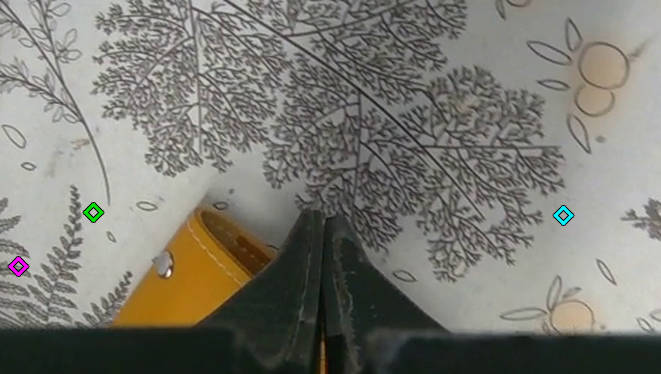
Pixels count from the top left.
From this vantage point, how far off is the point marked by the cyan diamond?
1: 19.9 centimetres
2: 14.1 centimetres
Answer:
2
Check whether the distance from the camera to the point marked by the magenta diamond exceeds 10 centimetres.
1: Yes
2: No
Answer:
1
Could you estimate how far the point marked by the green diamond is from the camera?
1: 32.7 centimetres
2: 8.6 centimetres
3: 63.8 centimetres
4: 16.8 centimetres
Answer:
4
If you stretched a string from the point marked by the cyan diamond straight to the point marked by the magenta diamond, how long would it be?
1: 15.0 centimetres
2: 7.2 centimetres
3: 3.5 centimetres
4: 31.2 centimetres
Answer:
1
